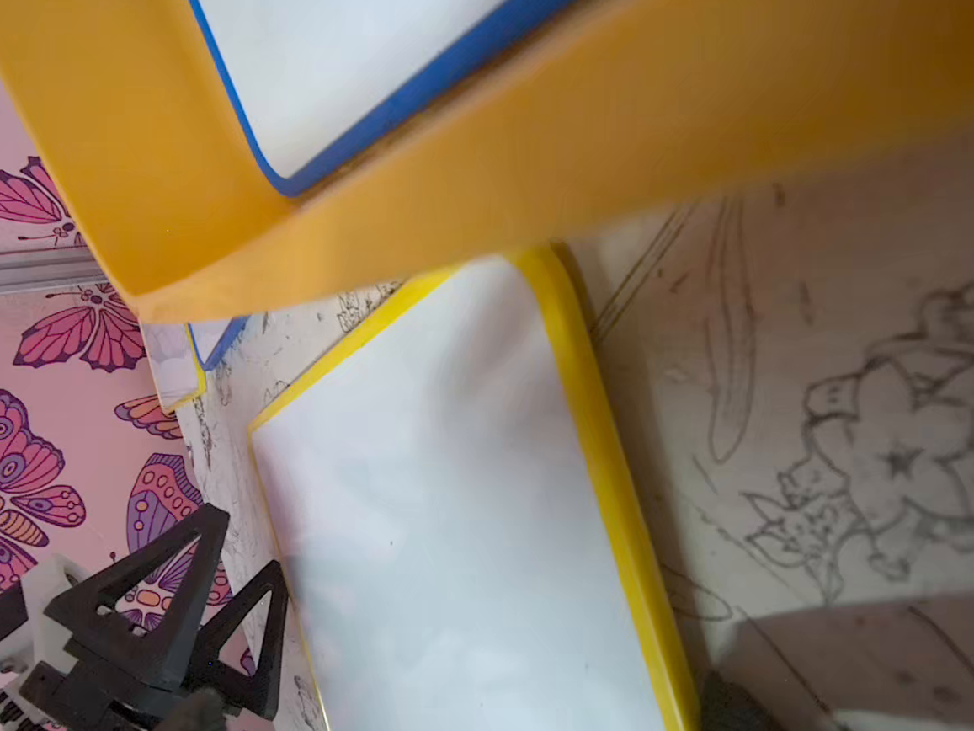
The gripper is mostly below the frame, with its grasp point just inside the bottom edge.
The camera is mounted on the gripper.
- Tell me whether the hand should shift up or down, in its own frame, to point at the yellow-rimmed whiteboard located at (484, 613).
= Down.
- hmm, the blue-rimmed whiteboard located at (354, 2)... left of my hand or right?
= left
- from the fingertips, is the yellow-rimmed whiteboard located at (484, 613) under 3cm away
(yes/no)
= No.
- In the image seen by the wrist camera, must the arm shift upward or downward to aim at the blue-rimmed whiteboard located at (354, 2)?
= up
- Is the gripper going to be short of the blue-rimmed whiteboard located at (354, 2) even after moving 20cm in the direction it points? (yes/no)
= No.
